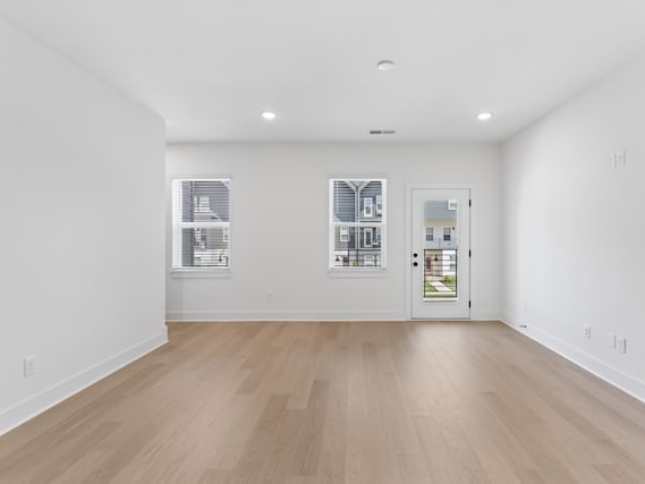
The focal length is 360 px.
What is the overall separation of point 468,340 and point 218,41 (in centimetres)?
414

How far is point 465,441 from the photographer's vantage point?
7.19 ft

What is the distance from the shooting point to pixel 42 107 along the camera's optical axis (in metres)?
2.62

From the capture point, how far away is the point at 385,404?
8.83 feet

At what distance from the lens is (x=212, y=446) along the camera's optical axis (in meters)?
2.14

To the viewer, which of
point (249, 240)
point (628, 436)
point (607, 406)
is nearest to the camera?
point (628, 436)

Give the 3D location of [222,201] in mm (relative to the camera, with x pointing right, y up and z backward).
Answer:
(-1552, 634, -5548)

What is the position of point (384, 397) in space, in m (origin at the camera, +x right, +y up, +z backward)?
(0.49, -1.21, -2.81)

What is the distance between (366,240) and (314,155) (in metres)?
1.54

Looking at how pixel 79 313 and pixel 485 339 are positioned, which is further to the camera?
pixel 485 339

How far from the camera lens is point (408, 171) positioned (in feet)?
18.1

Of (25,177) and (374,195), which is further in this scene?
(374,195)

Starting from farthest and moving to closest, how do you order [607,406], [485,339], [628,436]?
[485,339], [607,406], [628,436]

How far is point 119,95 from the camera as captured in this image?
349 centimetres

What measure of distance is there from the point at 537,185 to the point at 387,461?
388 cm

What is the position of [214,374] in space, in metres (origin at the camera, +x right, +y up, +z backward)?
(-1.00, -1.23, -3.30)

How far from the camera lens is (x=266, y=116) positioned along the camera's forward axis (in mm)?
4216

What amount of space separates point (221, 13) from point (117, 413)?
2.84 meters

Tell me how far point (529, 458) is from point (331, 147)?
4484mm

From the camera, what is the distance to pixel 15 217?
2395mm

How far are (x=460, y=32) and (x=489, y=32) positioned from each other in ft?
0.65

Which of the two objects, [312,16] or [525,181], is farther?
[525,181]

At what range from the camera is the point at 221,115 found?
13.7 ft
